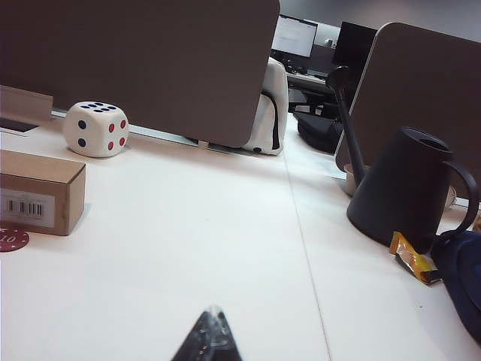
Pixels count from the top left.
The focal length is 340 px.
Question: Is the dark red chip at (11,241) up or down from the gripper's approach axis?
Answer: Down

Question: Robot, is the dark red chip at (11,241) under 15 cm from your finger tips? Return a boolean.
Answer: False

